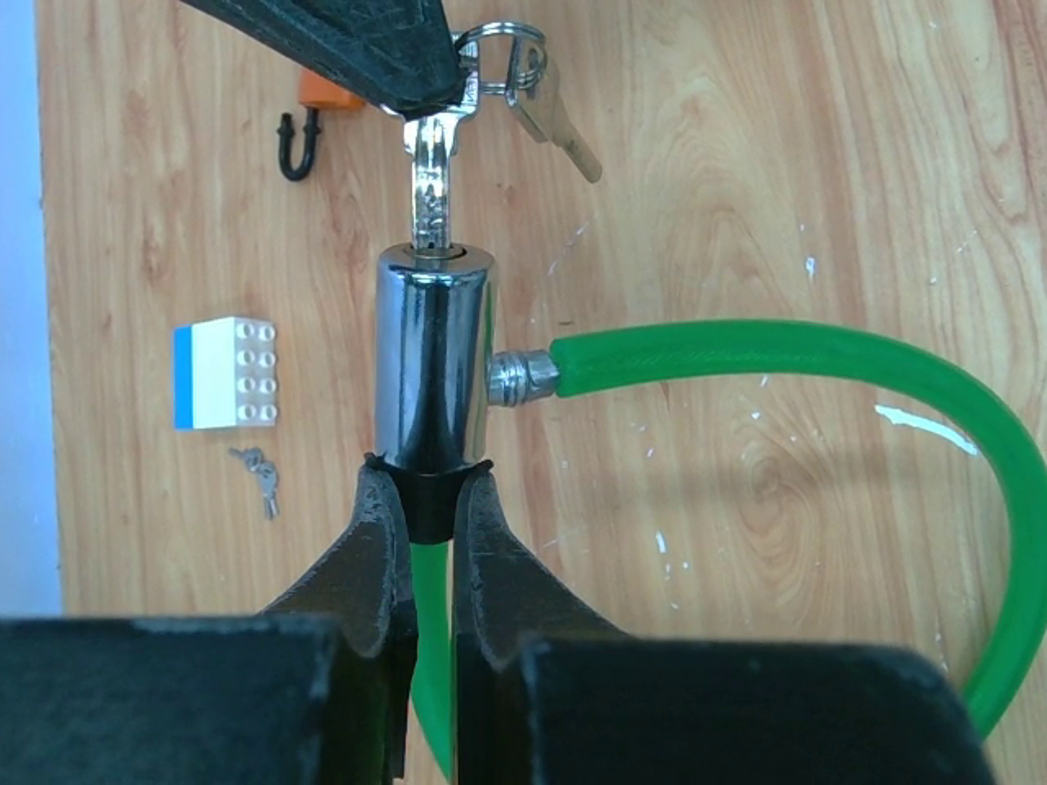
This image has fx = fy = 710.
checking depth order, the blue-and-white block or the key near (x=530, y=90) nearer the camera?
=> key
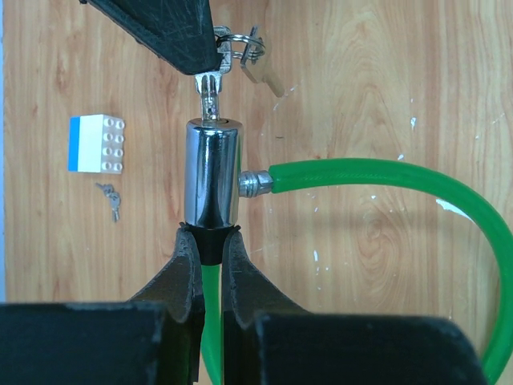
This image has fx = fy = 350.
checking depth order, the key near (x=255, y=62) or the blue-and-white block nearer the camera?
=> key
